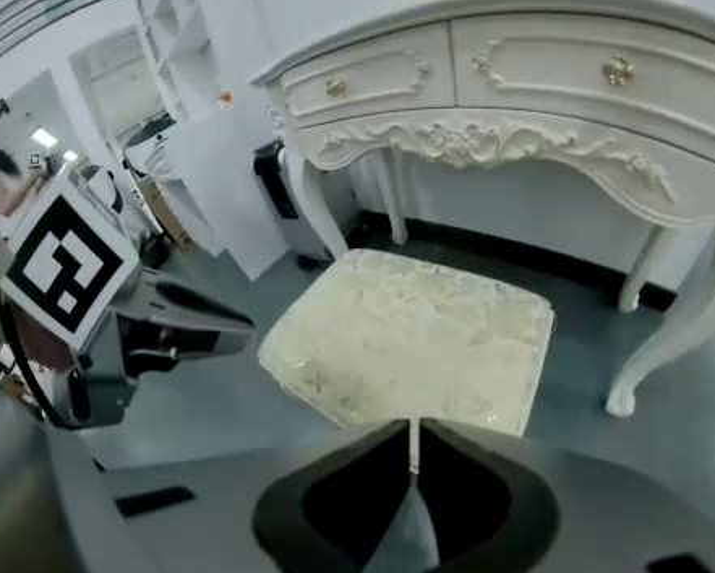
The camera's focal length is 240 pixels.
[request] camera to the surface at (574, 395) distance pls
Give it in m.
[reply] Approx. 0.447 meters.
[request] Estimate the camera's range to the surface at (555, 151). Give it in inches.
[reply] Approx. 8.6 inches.
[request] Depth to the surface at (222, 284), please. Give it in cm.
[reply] Approx. 139.8 centimeters.
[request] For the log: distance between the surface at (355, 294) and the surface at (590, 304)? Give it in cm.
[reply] Approx. 78.6 centimeters.
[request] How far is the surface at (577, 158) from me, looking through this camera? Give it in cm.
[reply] Approx. 19.9 centimeters.
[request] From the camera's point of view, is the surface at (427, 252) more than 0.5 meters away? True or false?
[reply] True.
